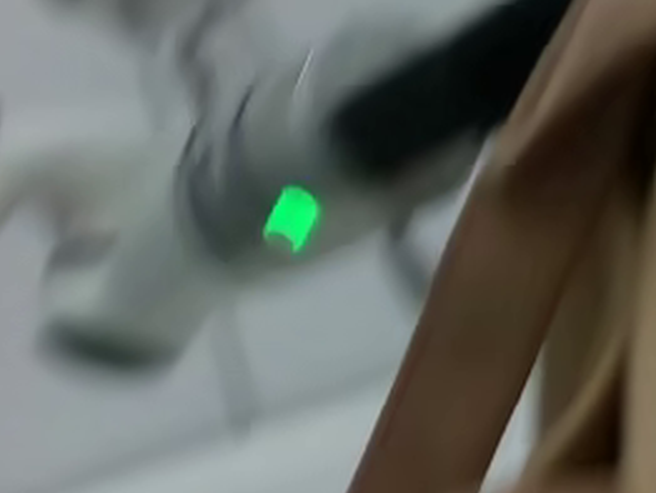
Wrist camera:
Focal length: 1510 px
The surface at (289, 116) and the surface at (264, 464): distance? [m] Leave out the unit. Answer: 0.521
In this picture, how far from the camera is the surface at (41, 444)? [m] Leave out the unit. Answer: 0.884
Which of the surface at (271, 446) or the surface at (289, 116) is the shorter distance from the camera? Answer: surface at (289, 116)
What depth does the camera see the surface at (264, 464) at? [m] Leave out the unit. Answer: 0.852
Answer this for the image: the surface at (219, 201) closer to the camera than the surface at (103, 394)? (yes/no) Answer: Yes
